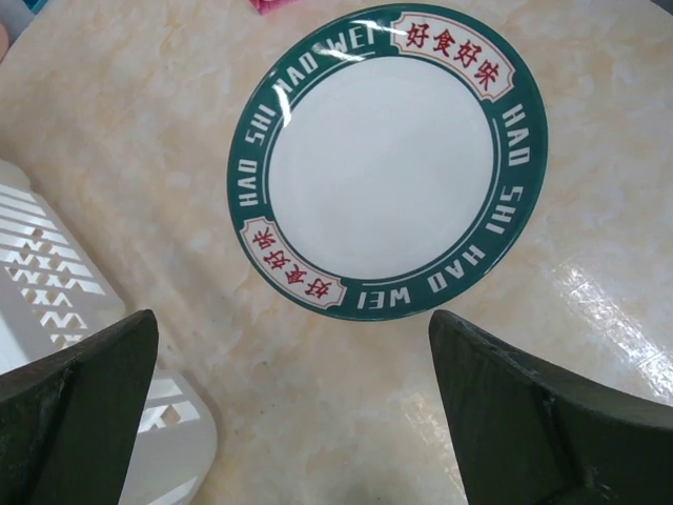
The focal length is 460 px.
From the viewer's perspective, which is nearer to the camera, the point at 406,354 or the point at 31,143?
the point at 406,354

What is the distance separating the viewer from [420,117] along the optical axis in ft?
0.978

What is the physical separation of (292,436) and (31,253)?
0.713 feet

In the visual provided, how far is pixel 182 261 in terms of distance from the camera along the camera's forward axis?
34.7 centimetres

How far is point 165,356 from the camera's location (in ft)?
1.112

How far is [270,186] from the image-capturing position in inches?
12.53

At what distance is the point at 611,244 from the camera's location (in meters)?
0.251

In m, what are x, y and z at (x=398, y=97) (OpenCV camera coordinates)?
(0.040, -0.103, 0.305)

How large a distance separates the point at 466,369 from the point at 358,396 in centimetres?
17.8

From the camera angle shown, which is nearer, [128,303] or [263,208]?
[263,208]

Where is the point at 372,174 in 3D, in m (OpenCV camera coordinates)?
(0.024, -0.052, 0.304)

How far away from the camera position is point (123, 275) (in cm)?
36.6

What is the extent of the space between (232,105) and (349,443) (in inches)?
10.25

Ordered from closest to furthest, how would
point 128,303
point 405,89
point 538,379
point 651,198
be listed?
point 538,379, point 651,198, point 405,89, point 128,303

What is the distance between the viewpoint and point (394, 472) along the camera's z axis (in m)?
0.270

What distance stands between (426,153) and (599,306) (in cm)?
13.1

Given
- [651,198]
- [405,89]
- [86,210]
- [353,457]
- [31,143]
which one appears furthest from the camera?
[31,143]

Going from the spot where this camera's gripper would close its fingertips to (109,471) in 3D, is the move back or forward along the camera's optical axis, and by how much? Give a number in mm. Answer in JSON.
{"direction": "back", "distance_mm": 41}

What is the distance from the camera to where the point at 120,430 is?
0.113 m

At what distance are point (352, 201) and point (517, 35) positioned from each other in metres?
0.142

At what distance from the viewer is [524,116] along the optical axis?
0.258m

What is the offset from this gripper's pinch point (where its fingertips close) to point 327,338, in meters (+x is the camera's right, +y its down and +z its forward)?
(0.008, 0.034, 0.149)

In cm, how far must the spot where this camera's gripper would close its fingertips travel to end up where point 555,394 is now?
8.4

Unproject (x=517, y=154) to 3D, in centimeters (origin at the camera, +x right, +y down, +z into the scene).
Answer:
(10.0, -5.4, 25.8)

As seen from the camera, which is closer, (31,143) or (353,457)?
(353,457)

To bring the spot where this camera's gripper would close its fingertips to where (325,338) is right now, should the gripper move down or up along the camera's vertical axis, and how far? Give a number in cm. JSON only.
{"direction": "down", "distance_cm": 3.4}

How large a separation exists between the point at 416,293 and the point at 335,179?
9.9 cm
